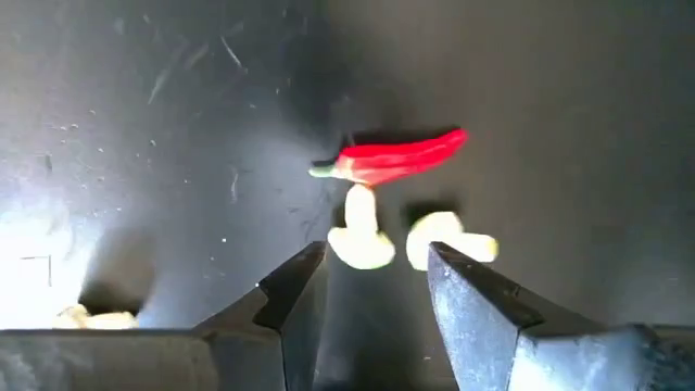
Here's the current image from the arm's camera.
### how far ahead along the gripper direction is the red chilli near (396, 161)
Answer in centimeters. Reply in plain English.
Measured along the approach axis, the fingertips are short of the red chilli near (396, 161) by 3.3 cm.

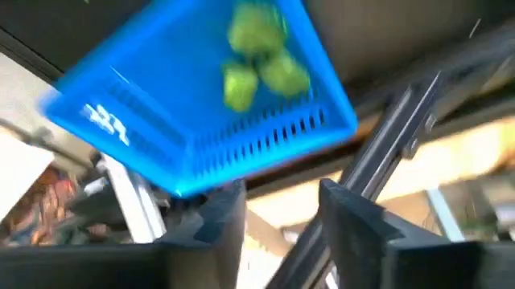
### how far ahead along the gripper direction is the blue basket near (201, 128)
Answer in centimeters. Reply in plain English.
Measured along the approach axis, the fingertips are short of the blue basket near (201, 128) by 13.4 cm.

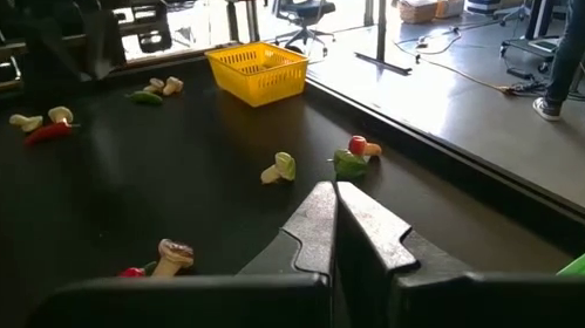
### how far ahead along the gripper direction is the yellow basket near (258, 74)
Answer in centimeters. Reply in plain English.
Measured along the approach axis, the fingertips are short of the yellow basket near (258, 74) by 43.4 cm.

